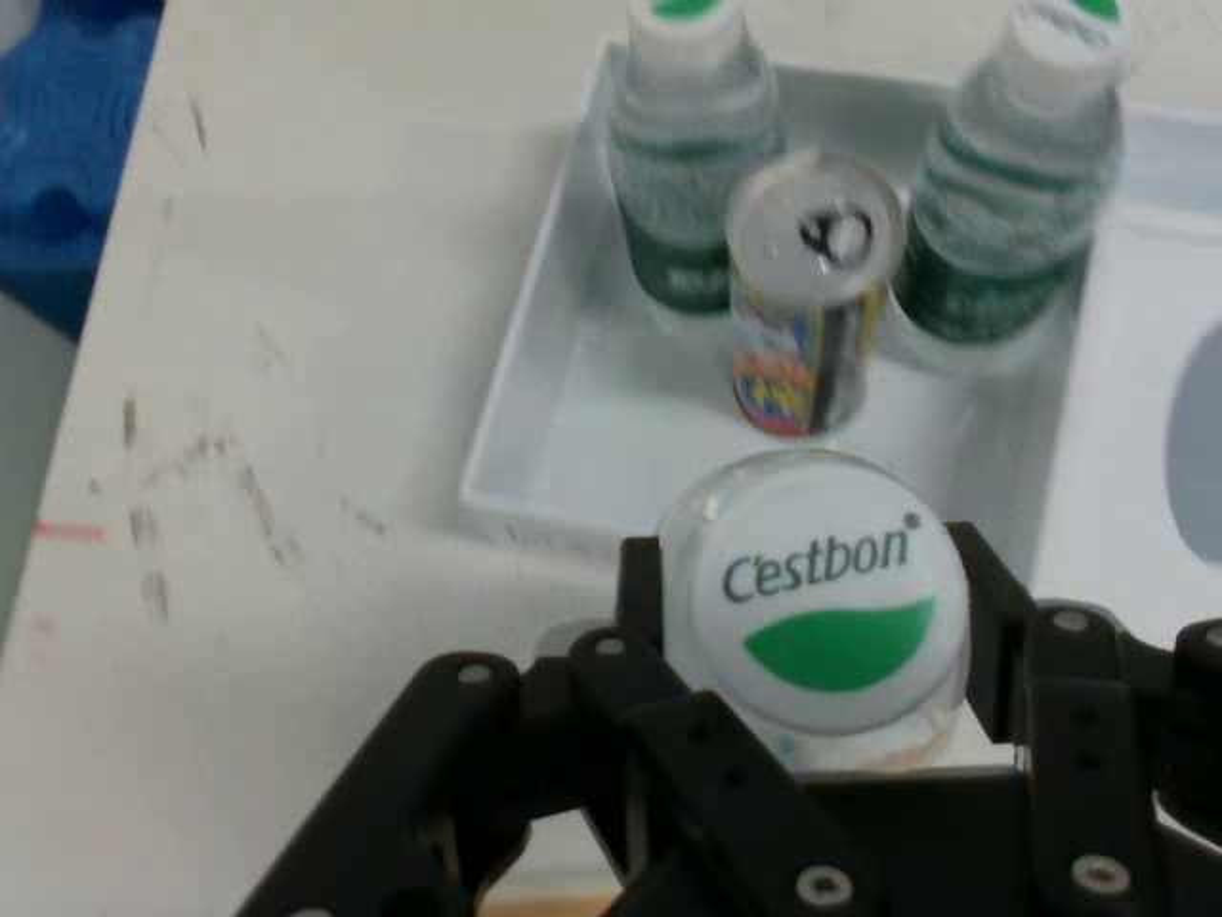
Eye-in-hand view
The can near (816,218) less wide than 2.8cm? No.
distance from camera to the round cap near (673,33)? Depth: 30.9cm.
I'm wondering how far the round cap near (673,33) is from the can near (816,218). It's about 6.9cm.
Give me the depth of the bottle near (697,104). Around 33.3cm.
